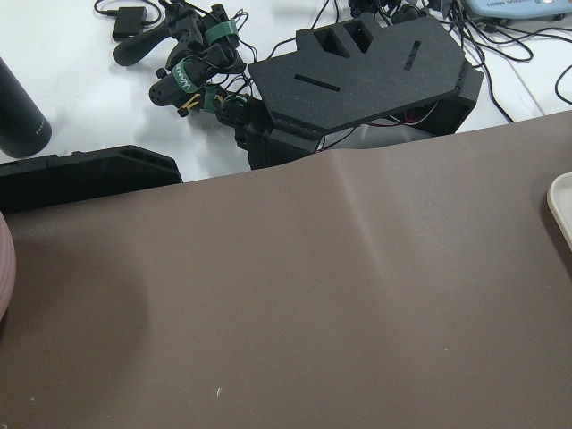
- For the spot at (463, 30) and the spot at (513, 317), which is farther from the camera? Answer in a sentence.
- The spot at (463, 30), it's more distant.
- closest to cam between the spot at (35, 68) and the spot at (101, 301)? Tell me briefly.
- The spot at (101, 301), by the look of it.
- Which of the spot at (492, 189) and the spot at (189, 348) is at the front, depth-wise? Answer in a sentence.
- The spot at (189, 348) is the nearer one.
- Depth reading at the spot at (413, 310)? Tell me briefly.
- Roughly 14.3 in.
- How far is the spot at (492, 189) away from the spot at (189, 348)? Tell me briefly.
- Estimated: 13.0 in.
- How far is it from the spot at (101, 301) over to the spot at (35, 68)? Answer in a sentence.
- My estimate is 18.4 in.
